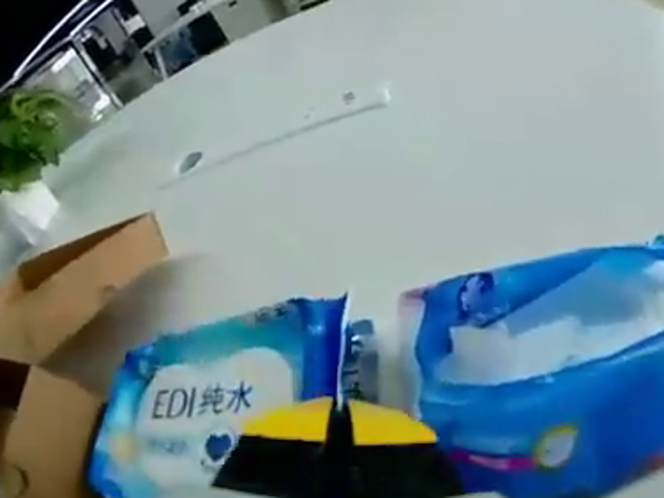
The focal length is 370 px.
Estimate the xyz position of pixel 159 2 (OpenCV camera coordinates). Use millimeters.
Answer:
(-2507, -3484, 4055)

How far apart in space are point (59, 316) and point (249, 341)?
0.438ft

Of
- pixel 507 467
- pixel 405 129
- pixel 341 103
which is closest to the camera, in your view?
pixel 507 467

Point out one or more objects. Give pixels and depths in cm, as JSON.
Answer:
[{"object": "box", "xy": [39, 338], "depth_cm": 17.3}]

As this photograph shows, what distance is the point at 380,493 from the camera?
0.067 meters

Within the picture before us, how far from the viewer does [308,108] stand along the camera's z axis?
0.407 m

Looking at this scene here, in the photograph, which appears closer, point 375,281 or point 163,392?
point 163,392

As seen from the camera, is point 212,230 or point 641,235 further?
point 212,230

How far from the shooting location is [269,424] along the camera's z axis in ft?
0.315

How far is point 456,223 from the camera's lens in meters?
0.226

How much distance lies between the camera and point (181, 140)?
520 millimetres

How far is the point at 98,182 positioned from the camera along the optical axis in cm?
59.7

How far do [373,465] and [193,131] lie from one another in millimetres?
547

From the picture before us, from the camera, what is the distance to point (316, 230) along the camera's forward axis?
0.894 ft

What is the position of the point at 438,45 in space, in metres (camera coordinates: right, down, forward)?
(0.132, -0.250, 0.396)

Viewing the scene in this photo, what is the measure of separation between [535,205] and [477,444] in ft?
0.534

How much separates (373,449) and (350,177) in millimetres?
238

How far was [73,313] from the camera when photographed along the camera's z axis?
18.9 cm
